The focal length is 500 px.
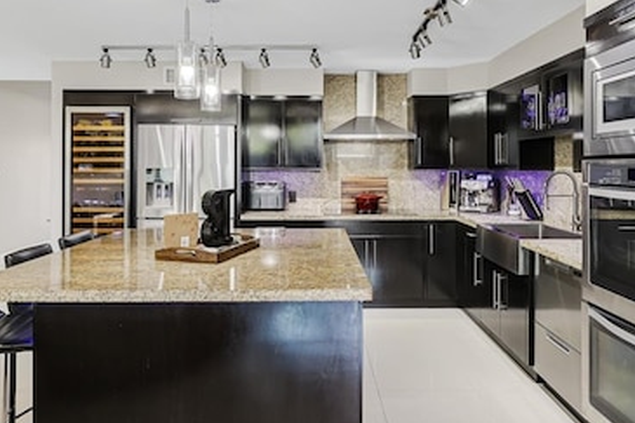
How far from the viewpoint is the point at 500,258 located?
3.73 metres

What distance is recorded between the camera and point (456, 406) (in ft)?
10.0

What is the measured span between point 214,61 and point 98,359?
1906mm

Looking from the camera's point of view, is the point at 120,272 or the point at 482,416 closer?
the point at 120,272

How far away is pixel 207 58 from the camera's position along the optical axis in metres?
3.01

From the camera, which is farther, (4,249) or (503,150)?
(4,249)

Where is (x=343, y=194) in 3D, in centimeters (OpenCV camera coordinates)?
(30, -21, 562)

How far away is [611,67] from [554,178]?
83.2 inches

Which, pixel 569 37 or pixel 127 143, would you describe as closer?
pixel 569 37

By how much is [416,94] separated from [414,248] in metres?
1.61

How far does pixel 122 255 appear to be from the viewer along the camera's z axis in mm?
2523

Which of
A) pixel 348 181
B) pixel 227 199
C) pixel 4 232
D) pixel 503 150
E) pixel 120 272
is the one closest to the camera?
pixel 120 272

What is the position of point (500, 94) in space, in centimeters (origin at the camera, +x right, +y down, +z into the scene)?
(175, -112, 469)

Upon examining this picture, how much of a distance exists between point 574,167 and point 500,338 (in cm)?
143

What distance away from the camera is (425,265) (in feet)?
16.4

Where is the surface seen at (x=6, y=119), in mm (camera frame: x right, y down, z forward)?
(-3964, -1196, 6446)

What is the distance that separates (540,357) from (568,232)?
3.59 ft

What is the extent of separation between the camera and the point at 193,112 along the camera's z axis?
4.91 meters

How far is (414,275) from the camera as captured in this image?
5.00m

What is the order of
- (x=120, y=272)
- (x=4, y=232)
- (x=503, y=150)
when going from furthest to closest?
(x=4, y=232)
(x=503, y=150)
(x=120, y=272)

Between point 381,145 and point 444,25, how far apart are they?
2277 mm

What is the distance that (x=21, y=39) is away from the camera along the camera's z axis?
425 cm

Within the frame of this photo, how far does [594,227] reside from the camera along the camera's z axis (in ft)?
8.04
